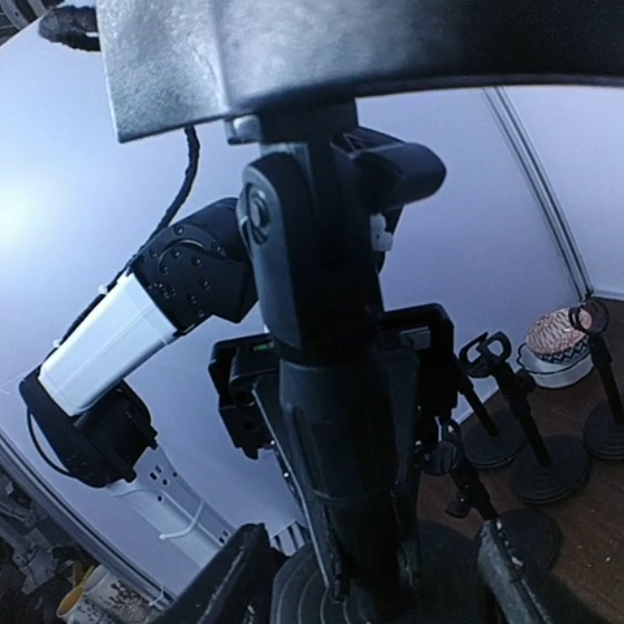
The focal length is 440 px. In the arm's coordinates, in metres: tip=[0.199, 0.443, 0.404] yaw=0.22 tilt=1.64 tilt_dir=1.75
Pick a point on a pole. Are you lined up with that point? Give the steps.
Pole: at (346, 481)
Spot straight below the gripper: below the image
Error right in the image ≈ 0.001 m
Error up in the image ≈ 0.010 m
Image right, in the arm's axes = (cos(yaw), sin(yaw)) = (cos(0.22), sin(0.22)) = (0.976, 0.218)
Image up, in the arm's axes = (-sin(yaw), cos(yaw)) = (-0.218, 0.976)
Move = error right × image right + error up × image up = 0.001 × (0.976, 0.218) + 0.010 × (-0.218, 0.976) = (-0.001, 0.010) m
Goal = tip + move = (0.199, 0.443) + (-0.001, 0.010) = (0.198, 0.453) m
Distance to move = √((-0.001)² + 0.010²) = 0.010 m
Lined up (within 0.02 m)? 0.010 < 0.02, so yes
